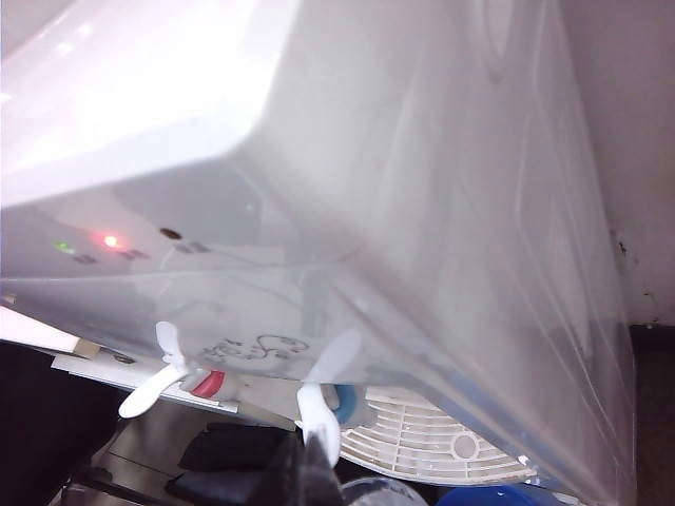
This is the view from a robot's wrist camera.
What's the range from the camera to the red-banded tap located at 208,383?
31.0 centimeters.
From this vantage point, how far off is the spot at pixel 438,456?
40.3 centimeters.
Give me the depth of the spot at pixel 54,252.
14.8 centimeters.
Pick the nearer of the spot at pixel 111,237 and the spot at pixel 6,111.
The spot at pixel 111,237.
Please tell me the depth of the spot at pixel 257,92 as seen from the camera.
8.3 centimeters.
